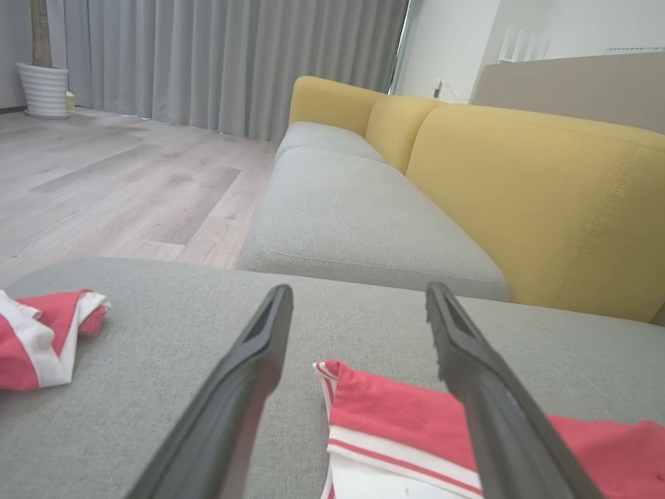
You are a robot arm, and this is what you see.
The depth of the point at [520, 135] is 32.9 in.
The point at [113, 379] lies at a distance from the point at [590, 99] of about 53.2 in.
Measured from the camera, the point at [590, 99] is 39.4 in away.
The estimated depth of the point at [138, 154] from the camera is 90.4 in.
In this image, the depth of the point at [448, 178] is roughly 46.4 in.
